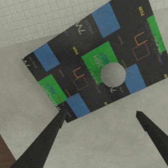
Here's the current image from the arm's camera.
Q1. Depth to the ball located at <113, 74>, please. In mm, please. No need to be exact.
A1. About 162 millimetres

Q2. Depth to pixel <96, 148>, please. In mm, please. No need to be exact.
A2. About 285 millimetres

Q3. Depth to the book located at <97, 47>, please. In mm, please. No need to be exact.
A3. About 190 millimetres

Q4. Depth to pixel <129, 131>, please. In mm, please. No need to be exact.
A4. About 258 millimetres

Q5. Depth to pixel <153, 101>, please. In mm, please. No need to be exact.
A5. About 228 millimetres

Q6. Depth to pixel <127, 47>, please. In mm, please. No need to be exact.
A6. About 184 millimetres

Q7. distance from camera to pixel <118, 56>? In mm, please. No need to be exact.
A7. About 190 millimetres

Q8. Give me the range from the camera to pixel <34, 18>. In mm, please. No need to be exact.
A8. About 206 millimetres

